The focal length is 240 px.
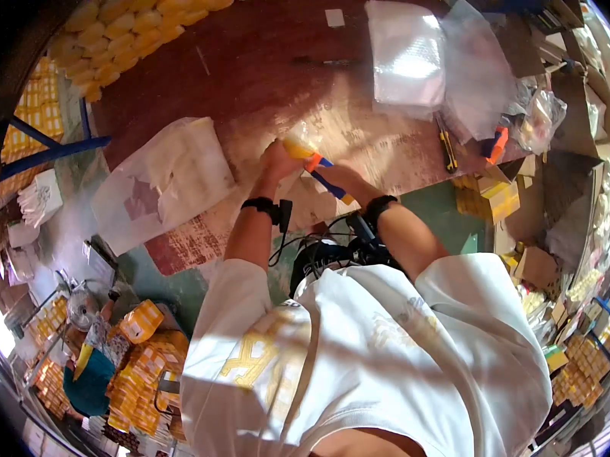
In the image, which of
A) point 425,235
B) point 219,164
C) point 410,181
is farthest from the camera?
point 410,181

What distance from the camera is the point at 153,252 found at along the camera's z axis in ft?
2.658

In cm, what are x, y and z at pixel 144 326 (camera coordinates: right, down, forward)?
(-126.8, 74.4, 140.0)

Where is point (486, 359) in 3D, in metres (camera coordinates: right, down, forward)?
(0.183, 0.134, 0.158)

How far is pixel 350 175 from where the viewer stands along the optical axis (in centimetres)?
50.7

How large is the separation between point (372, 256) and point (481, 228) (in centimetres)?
144.7

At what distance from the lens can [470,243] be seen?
1441 mm

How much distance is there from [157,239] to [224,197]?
0.388m

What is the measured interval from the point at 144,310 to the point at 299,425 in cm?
182.5

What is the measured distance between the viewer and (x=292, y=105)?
2.009 feet

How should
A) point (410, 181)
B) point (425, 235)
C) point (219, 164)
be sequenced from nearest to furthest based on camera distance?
point (425, 235) → point (219, 164) → point (410, 181)

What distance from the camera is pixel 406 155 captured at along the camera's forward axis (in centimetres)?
65.5

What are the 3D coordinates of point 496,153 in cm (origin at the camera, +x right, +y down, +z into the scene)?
(64.2, -26.4, 56.6)

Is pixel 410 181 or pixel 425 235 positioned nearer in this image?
pixel 425 235

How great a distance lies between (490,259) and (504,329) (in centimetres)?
15.0

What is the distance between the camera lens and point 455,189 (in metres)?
1.253

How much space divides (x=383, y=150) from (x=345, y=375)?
627mm

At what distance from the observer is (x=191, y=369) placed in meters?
0.218

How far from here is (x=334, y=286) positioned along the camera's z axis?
0.373 m

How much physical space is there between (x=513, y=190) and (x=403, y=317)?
1.245 m

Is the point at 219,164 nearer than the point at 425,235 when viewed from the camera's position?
No

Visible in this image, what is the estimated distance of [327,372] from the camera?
0.667 feet
